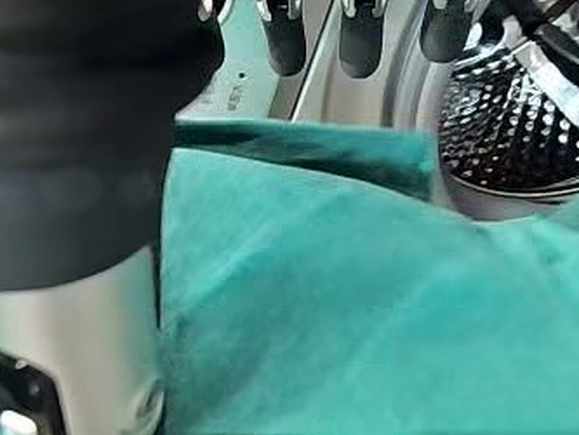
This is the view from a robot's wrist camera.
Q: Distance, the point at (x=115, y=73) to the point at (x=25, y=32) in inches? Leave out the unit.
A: 0.4
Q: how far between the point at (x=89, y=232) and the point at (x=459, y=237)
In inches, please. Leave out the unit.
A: 3.4
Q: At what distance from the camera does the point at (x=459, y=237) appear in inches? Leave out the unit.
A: 4.9
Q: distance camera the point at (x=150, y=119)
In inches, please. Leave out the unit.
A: 2.4
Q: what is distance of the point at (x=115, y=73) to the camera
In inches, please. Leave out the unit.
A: 2.1
